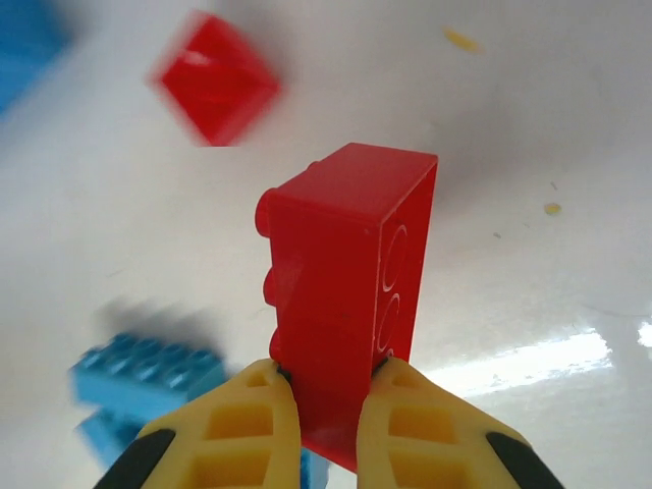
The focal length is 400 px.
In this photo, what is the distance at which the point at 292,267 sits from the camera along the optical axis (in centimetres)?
6.6

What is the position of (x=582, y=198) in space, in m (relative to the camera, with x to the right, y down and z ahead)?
(0.082, -0.015, 0.126)

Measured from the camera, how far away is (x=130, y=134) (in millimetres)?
180

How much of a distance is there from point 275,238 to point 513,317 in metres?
0.111

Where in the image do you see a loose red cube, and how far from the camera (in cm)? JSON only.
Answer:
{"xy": [216, 92], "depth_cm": 13.6}

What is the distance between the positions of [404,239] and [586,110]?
91mm

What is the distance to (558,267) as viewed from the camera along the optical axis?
0.437ft

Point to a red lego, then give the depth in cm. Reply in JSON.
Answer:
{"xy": [351, 295], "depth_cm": 6.4}

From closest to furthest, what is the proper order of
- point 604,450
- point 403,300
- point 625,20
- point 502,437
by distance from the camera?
point 502,437 < point 403,300 < point 625,20 < point 604,450

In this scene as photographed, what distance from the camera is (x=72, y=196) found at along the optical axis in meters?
0.200

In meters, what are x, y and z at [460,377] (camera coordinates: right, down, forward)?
(0.053, 0.051, 0.153)

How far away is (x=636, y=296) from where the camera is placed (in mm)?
127

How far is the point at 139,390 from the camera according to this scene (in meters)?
0.172

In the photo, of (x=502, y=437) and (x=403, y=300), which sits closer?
(x=502, y=437)

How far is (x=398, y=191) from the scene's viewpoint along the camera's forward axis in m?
0.068

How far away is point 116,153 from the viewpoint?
185 mm

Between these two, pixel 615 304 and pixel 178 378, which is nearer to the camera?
pixel 615 304

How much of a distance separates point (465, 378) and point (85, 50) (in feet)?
0.703

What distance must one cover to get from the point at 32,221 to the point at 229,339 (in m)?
0.131
